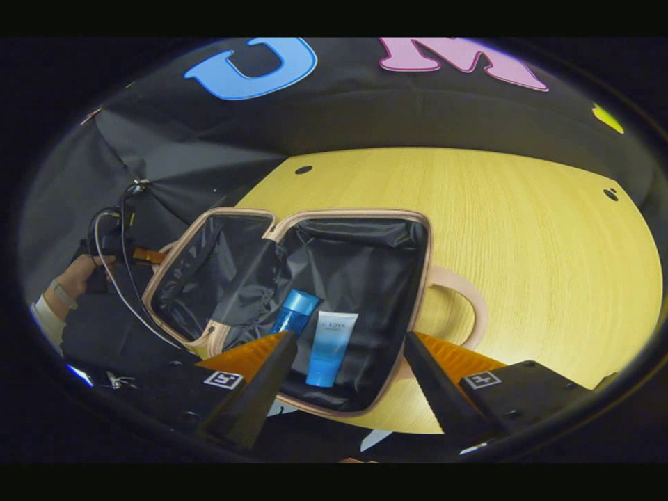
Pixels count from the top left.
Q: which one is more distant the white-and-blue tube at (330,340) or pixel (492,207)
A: pixel (492,207)
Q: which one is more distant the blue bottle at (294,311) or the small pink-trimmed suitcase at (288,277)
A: small pink-trimmed suitcase
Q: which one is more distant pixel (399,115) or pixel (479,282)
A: pixel (399,115)
